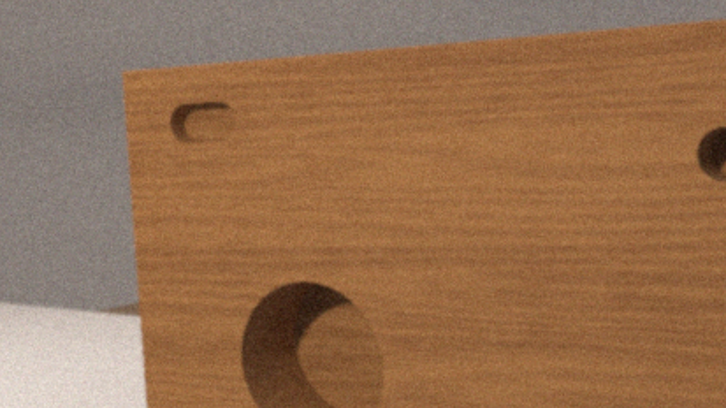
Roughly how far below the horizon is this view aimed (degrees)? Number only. 4
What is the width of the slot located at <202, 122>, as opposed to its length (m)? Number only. 0.011
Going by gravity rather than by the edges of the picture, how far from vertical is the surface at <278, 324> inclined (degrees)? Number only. 17
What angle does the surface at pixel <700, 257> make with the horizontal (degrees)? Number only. 90
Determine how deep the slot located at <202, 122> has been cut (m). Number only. 0.006
